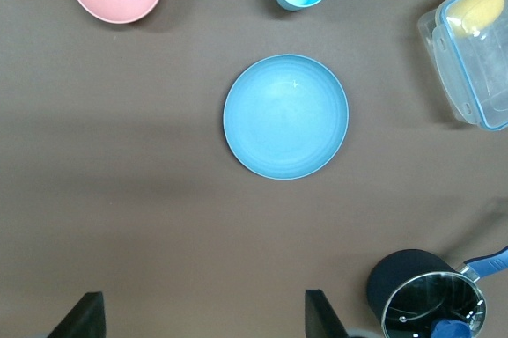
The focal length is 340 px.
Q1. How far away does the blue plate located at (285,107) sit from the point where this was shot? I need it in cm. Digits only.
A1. 55.6

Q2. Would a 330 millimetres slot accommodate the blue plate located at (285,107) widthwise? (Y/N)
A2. Y

